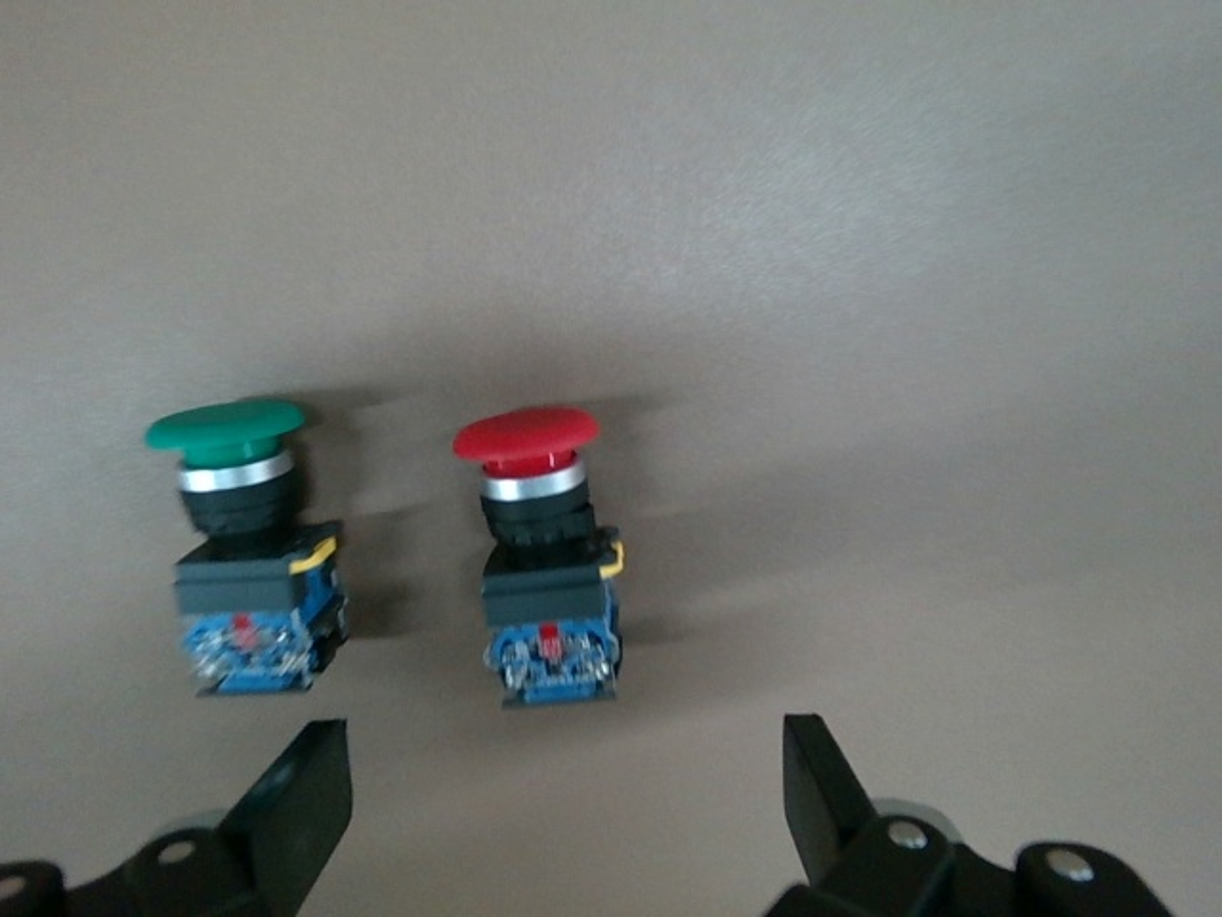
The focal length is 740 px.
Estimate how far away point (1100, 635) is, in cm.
23.1
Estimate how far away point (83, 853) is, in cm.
25.5
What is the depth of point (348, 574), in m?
0.233
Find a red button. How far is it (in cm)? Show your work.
Position in the image: (531, 440)
Endpoints: (460, 456), (599, 428)
Span in the image = √((599 − 460)² + (456 − 428)²) = 142 px
Actual span ≈ 3.8 cm
Distance = focal length × actual span ÷ span in the image = 740 × 3.8 ÷ 142 = 19.8 cm
